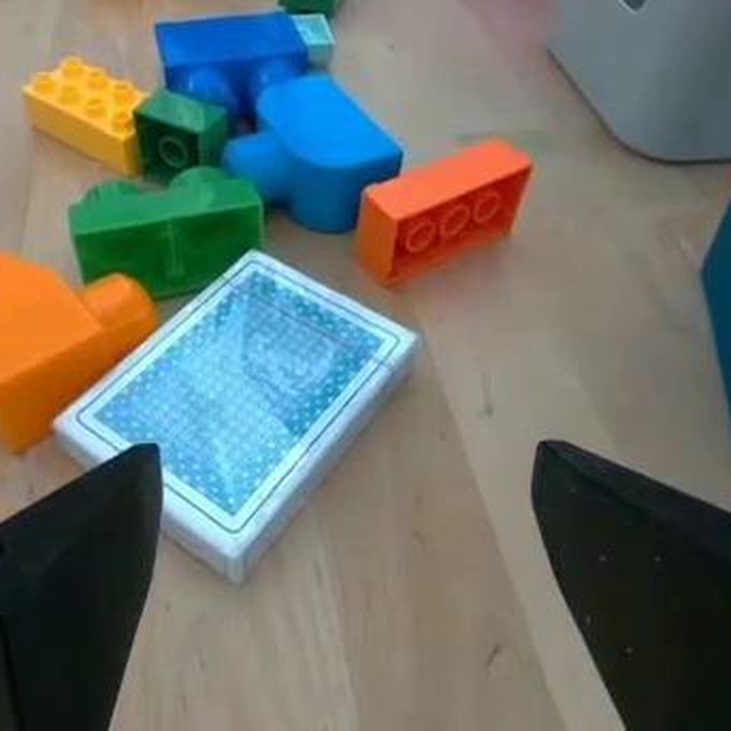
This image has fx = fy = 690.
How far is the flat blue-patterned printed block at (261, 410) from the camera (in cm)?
21.2
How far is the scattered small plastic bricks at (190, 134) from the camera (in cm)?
28.1
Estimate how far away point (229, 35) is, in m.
0.310
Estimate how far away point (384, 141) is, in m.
0.256
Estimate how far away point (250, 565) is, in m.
0.179
